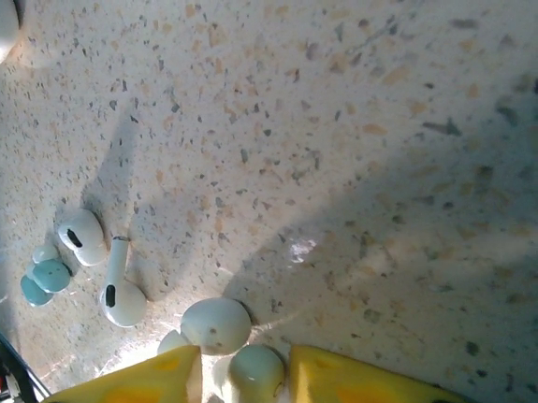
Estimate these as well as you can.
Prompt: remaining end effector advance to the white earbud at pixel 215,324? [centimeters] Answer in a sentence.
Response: Only counting the approach direction, the white earbud at pixel 215,324 is forward of the fingertip plane by 0.6 cm.

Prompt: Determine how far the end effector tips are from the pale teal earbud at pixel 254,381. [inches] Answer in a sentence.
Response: From the fingertips, the distance to the pale teal earbud at pixel 254,381 comes to 0.2 in.

